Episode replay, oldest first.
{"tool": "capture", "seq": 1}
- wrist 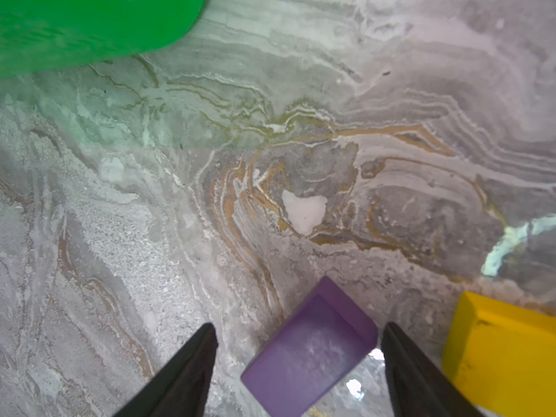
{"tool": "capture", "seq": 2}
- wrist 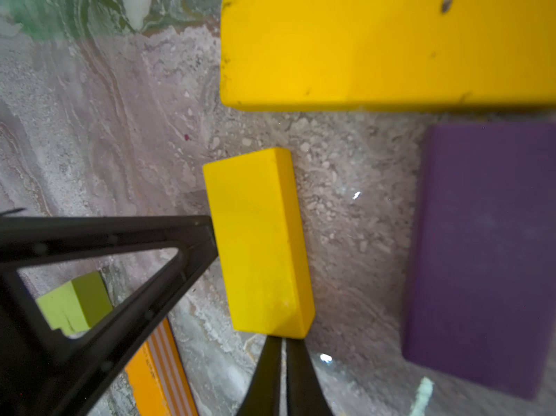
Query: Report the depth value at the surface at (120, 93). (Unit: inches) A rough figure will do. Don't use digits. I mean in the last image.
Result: five inches
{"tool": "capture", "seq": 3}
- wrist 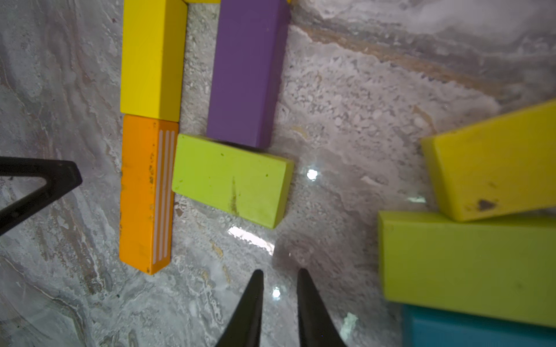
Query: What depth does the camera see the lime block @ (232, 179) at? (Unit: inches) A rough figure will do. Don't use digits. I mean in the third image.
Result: four inches
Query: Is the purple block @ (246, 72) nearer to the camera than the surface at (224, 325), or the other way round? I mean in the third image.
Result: the purple block @ (246, 72)
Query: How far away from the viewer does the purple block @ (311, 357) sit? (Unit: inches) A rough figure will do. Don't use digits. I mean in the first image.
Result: four inches
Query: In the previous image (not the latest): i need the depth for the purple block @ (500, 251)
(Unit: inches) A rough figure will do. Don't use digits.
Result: two inches
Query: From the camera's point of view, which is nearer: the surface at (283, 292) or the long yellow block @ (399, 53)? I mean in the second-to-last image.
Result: the long yellow block @ (399, 53)
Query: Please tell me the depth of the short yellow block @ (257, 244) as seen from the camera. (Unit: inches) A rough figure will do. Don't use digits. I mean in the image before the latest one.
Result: three inches
